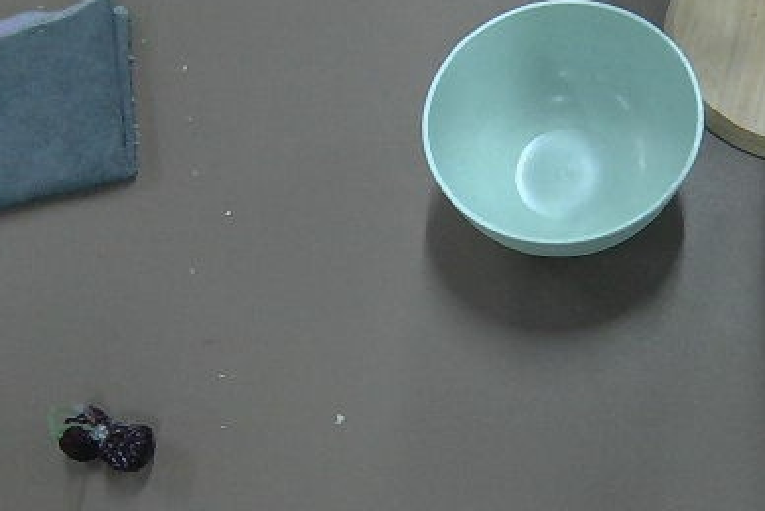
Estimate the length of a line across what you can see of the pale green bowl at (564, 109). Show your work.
Physical span ≈ 13.0 cm
Edge pixels: (469, 219), (657, 30)
Span in the image = √((657 - 469)² + (219 - 30)²) = 267 px
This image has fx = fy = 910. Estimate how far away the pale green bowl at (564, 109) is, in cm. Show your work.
Depth = focal length · physical span / span in the image = 910 · 13.0 / 267 = 44.3 cm
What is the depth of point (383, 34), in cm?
52.9
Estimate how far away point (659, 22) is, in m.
0.512
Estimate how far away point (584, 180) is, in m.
0.476
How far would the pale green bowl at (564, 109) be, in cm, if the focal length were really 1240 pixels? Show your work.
Depth = focal length · physical span / span in the image = 1240 · 13.0 / 267 = 60.4 cm
